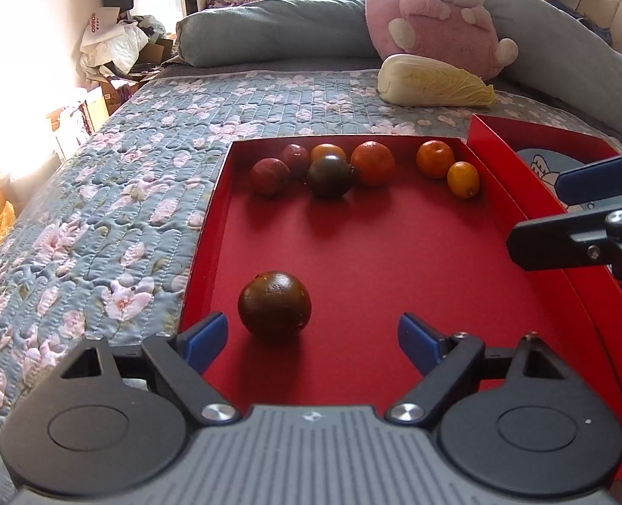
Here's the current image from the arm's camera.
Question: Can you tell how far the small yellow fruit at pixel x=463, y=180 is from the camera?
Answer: about 26.1 cm

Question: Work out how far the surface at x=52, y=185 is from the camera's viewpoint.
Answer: about 31.1 cm

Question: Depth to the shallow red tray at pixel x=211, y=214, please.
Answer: about 22.1 cm

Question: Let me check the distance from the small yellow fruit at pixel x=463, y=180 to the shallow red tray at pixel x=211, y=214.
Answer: about 21.7 cm

